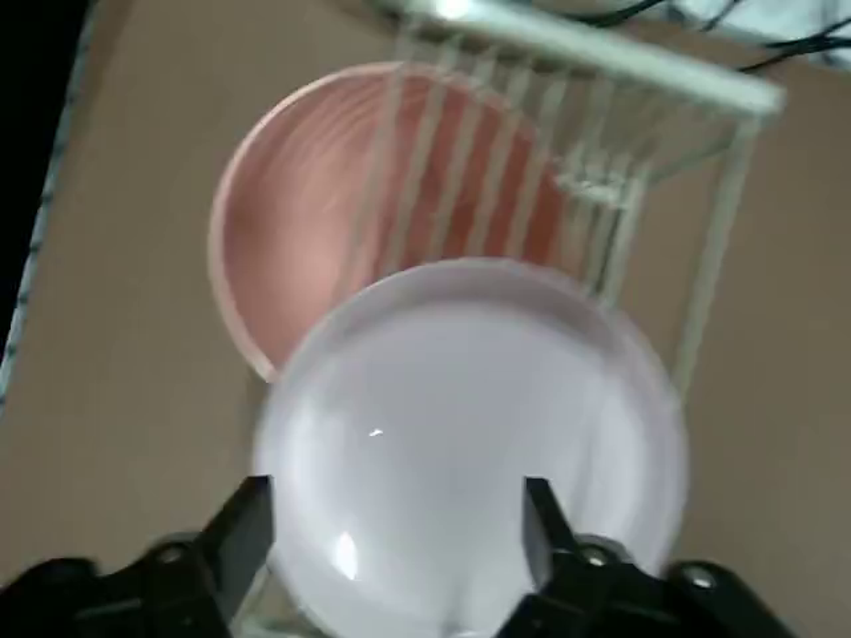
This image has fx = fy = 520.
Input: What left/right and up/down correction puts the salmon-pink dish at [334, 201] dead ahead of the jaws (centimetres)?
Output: Left 6.0 cm, then up 11.1 cm
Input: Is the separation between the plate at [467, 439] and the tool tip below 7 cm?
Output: Nope
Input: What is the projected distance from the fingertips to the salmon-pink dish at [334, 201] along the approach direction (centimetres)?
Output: 21.5 cm
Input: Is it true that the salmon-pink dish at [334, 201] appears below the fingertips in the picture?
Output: Nope
